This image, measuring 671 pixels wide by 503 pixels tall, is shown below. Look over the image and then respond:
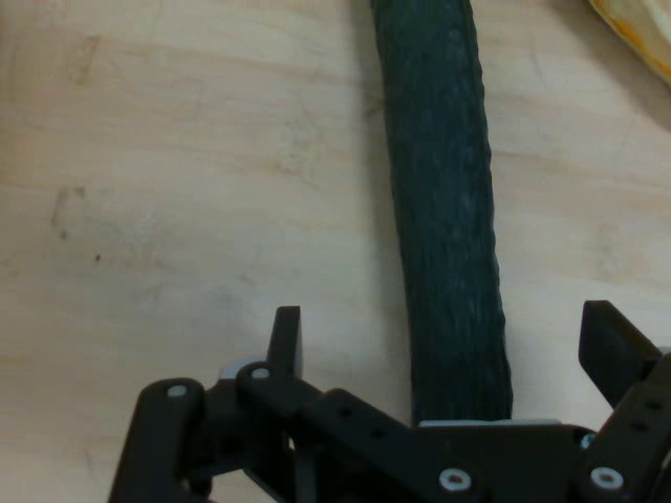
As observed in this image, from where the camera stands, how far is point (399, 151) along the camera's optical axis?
0.230 metres

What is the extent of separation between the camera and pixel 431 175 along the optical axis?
22.0 cm

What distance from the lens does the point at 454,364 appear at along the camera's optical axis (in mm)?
206

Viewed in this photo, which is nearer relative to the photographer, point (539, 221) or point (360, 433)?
point (360, 433)

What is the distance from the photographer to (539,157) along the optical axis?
25.8 cm

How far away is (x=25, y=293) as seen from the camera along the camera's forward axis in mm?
243

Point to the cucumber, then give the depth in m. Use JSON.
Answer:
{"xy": [446, 210], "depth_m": 0.217}

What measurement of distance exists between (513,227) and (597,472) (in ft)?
0.536

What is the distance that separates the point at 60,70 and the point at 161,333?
0.122 meters

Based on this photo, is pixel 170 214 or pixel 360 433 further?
pixel 170 214

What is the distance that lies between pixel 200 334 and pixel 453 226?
0.102 metres

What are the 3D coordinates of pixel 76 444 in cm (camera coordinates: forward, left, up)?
(22.8, 9.3, -6.9)

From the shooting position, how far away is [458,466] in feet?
0.318

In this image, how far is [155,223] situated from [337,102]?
0.089 metres

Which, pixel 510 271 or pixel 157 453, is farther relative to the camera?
pixel 510 271

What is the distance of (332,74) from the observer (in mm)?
268

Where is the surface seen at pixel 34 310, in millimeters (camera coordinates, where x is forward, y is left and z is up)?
(241, 114, -23)

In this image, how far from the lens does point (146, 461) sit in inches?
4.19
